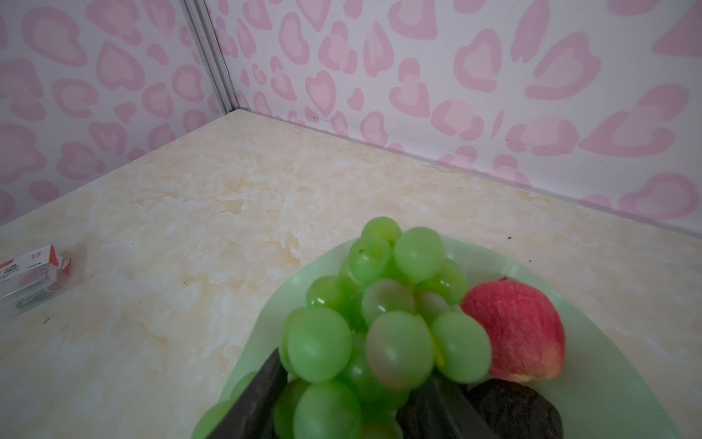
In camera coordinates, the pale green fruit bowl at <608, 379> has a depth of 5 in.
The black bumpy avocado at <520, 411> has a depth from the camera of 5 in.
The range from the camera to the red fruit at <516, 330> is 5 in.
The segment joining pixel <207, 149> and the black bumpy avocado at <520, 411> has a length of 21 in.
